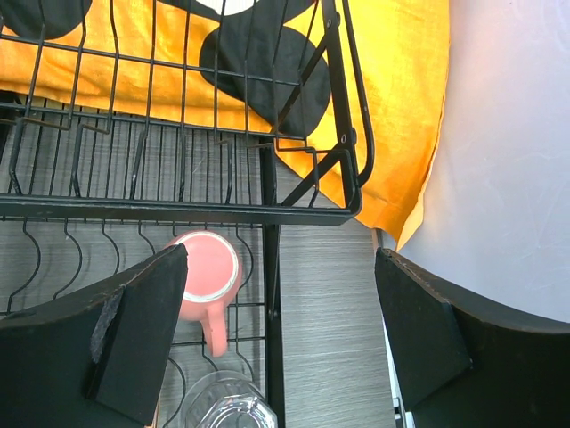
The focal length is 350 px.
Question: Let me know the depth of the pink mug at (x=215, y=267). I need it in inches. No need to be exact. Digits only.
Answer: 11

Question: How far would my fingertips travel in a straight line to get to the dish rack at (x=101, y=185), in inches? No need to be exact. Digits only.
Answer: 12

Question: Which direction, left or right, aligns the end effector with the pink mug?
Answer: left

